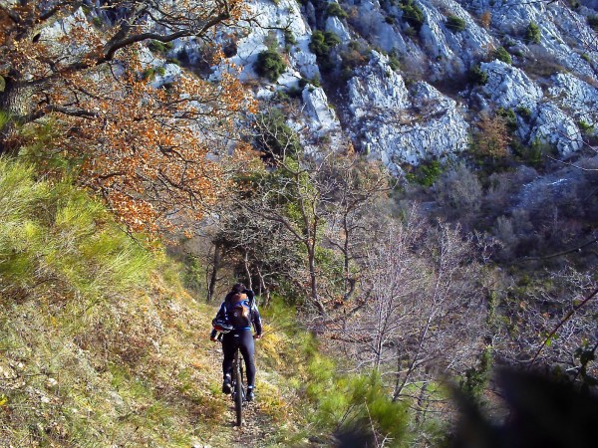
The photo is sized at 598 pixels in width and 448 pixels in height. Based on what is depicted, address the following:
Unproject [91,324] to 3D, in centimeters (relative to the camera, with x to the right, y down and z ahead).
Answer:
(-190, 92, 443)

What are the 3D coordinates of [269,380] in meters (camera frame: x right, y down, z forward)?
(-0.41, 2.21, 6.80)

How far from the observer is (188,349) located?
261 inches

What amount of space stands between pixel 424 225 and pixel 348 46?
22467 mm

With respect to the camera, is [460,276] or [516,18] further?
[516,18]

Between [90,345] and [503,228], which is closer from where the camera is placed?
[90,345]

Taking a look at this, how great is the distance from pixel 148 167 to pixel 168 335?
221 centimetres

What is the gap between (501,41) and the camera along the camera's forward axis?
4312cm

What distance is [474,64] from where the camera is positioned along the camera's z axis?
1586 inches

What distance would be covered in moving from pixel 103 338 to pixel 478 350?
8253mm

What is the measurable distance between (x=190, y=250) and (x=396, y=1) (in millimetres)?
33234

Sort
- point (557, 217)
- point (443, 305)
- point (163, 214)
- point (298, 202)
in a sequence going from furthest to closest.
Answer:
1. point (557, 217)
2. point (298, 202)
3. point (443, 305)
4. point (163, 214)

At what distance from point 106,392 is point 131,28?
5487mm

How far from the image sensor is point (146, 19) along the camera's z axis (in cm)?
822

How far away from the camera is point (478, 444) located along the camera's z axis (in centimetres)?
83

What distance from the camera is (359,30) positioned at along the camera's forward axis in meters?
40.8

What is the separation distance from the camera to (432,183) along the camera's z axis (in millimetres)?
33500

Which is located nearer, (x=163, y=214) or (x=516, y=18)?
(x=163, y=214)

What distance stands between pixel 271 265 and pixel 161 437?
8.98 m

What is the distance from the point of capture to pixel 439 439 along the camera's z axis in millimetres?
1671

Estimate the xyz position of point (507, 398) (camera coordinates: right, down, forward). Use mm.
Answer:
(347, 290, 804)

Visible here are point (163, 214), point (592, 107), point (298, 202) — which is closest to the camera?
point (592, 107)

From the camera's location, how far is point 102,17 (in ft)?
67.3
